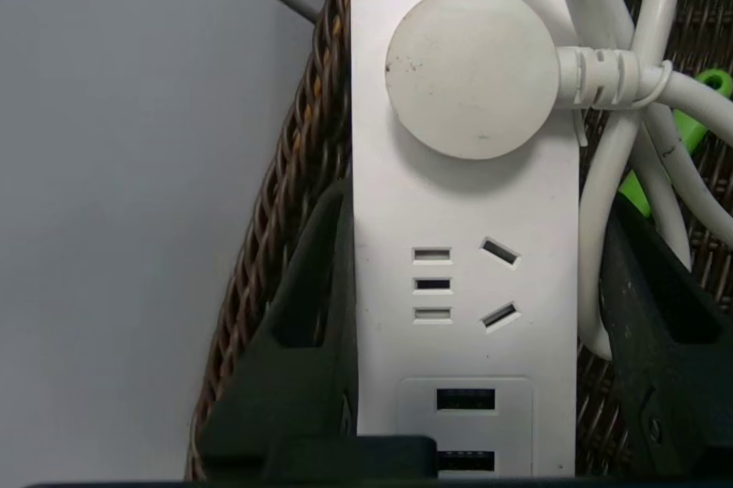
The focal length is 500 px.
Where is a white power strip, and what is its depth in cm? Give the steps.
Position in the image: (466, 223)
Opposite edges: (354, 204), (577, 201)
Apparent size = √((577 - 354)² + (204 - 201)²) = 223 px
Physical size ≈ 6.3 cm
Distance = focal length · physical size / apparent size = 500 · 6.3 / 223 = 14.1 cm
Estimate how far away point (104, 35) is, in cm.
12.6
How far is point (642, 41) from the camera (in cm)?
12.8
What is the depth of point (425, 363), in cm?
14.4
